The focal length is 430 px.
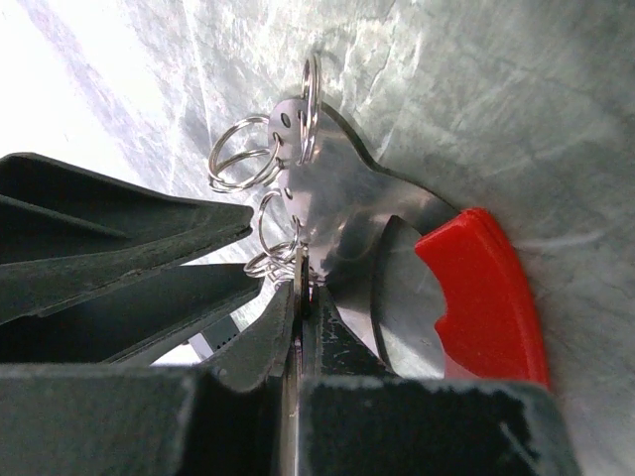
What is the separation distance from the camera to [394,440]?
0.031 metres

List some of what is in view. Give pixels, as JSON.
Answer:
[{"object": "keyring", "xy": [294, 244]}]

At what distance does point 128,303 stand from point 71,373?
11.6 centimetres

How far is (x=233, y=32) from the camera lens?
118 mm

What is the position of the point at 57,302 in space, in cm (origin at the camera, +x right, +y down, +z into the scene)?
(-6.5, 1.6, 10.8)

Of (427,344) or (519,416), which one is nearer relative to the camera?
(519,416)

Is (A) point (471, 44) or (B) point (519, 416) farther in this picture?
(A) point (471, 44)

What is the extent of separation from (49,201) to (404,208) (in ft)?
0.383

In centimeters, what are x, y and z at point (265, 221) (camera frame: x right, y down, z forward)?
(-2.0, -0.6, 17.1)

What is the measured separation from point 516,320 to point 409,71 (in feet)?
0.167

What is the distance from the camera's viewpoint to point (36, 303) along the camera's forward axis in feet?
0.343

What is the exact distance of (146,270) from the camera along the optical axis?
119 mm

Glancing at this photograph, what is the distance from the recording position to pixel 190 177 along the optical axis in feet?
0.742

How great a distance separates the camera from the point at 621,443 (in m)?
0.081

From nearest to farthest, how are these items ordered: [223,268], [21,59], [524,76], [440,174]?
[524,76], [440,174], [223,268], [21,59]

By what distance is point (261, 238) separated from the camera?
0.178 m

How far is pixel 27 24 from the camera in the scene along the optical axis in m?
0.416

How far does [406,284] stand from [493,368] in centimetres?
2.9
